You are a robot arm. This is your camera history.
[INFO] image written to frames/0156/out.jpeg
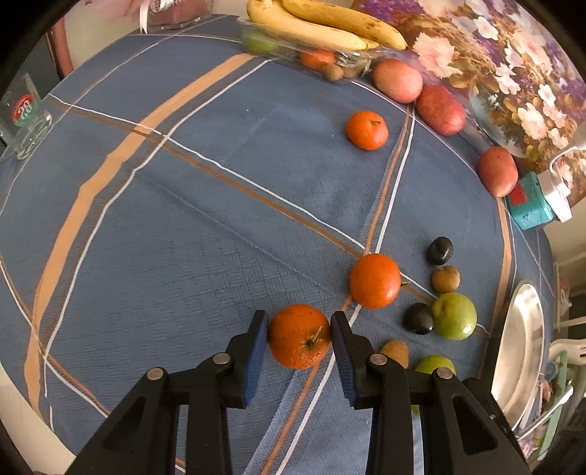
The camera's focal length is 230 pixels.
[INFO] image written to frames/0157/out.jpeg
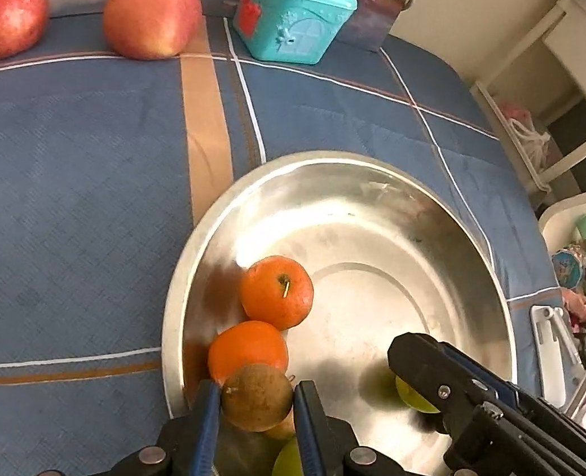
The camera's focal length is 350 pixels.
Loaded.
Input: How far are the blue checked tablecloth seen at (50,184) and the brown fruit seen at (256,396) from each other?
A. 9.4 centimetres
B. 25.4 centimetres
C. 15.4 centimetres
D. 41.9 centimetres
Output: C
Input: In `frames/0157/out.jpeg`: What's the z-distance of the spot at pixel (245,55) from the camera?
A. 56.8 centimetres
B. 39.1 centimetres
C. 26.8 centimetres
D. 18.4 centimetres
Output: C
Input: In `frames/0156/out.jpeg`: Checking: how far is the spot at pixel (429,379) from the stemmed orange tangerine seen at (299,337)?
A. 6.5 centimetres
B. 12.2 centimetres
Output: A
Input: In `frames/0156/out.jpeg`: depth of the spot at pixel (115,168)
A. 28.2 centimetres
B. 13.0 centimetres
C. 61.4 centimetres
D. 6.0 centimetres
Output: B
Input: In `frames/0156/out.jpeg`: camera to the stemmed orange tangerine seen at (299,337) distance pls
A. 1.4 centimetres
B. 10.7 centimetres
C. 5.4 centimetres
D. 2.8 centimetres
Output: B
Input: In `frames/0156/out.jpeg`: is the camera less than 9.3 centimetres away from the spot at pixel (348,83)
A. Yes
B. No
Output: B
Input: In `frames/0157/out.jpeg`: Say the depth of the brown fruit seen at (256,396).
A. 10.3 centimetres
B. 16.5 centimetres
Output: A
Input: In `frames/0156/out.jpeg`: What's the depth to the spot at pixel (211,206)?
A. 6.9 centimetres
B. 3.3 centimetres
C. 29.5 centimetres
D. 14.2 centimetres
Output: D
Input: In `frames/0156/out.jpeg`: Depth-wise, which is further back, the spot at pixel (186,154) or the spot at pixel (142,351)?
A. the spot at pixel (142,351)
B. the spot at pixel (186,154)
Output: B
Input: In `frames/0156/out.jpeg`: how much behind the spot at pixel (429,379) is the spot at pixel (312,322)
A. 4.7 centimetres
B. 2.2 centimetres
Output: A
